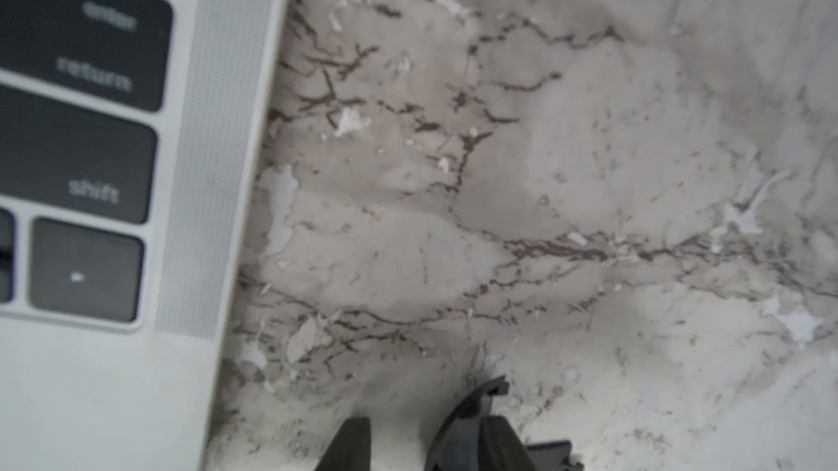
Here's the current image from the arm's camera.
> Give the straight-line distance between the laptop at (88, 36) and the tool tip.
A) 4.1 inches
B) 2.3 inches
A) 4.1 inches
